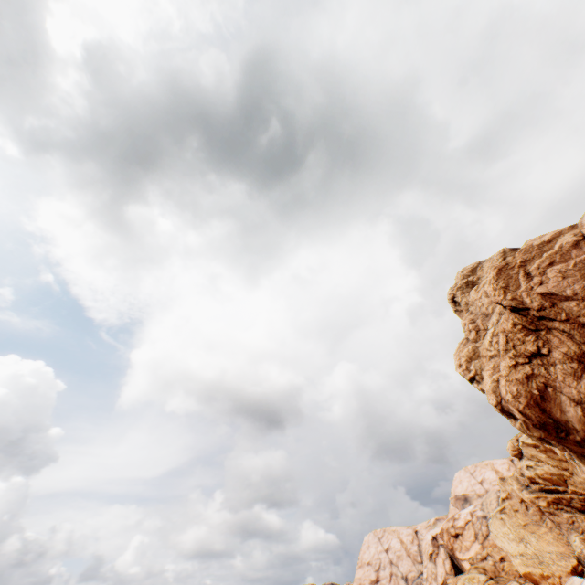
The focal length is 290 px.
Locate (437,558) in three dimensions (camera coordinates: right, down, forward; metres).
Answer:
(37.64, 69.23, 76.00)

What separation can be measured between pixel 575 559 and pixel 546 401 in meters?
52.3

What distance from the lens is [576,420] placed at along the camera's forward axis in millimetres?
15484

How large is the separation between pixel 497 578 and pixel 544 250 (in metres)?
75.0

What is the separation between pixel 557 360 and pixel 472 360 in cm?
718

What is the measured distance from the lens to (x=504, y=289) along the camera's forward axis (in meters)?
18.8

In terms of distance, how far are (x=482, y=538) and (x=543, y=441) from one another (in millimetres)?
71846

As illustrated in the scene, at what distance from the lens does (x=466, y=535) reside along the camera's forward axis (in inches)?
2832

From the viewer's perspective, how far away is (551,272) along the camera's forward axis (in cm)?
1689

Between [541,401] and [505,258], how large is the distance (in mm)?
17962

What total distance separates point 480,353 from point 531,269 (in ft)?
24.9

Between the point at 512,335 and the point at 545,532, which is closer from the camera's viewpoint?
the point at 512,335

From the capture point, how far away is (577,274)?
1592 centimetres

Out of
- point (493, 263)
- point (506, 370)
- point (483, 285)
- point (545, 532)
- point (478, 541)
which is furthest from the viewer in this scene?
point (478, 541)

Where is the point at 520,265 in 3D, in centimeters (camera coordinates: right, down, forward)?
(1457, -172, 1869)

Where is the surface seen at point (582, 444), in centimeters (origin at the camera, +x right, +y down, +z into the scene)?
(1587, 832, 1599)

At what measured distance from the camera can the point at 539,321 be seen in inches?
675

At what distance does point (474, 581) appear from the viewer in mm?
57125

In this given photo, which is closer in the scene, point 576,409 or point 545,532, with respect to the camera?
point 576,409

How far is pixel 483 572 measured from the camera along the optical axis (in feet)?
195

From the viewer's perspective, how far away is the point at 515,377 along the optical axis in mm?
17922

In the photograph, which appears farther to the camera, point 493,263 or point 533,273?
point 493,263

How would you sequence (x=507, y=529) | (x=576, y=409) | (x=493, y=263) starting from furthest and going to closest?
(x=507, y=529)
(x=493, y=263)
(x=576, y=409)
